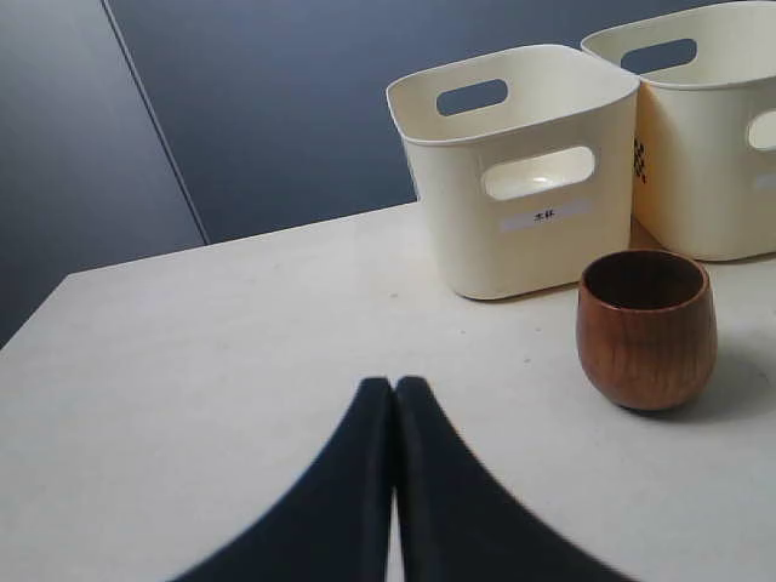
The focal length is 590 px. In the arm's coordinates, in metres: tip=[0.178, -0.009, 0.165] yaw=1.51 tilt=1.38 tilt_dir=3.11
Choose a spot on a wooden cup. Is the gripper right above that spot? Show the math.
Wooden cup: pixel (643, 329)
Where the gripper would land: below the picture
Gap right in the picture ≈ 0.117 m
Gap up in the picture ≈ 0.177 m
Picture right, in the arm's axes = (cos(yaw), sin(yaw)) = (cos(1.51), sin(1.51)) = (0.061, 0.998)
Picture up, in the arm's axes = (-sin(yaw), cos(yaw)) = (-0.998, 0.061)
Move = gap right * picture right + gap up * picture up = 0.117 * (0.061, 0.998) + 0.177 * (-0.998, 0.061) = (-0.170, 0.128) m
Goal = tip + move = (0.178, -0.009) + (-0.170, 0.128) = (0.008, 0.119) m
Distance to move = sqrt((-0.170)^2 + 0.128^2) = 0.213 m
Lined up (within 0.02 m)? 0.213 >= 0.02, so no
